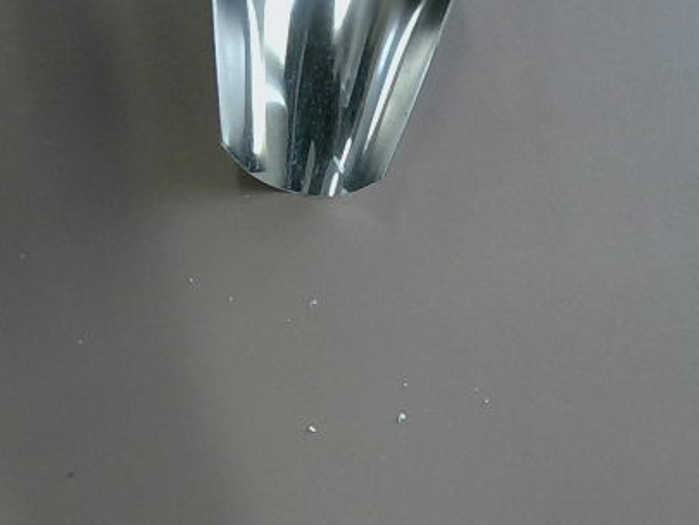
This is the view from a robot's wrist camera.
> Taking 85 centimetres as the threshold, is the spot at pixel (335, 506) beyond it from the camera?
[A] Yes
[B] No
[B]
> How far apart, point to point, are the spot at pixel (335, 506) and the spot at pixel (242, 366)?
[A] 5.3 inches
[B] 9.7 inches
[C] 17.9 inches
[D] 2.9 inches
[D]
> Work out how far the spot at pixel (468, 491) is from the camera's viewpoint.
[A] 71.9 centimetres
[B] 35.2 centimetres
[B]
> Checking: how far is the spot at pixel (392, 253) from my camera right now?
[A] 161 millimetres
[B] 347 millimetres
[B]
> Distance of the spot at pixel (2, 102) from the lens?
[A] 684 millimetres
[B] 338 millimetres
[B]
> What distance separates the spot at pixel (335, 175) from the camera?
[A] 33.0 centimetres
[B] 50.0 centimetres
[A]
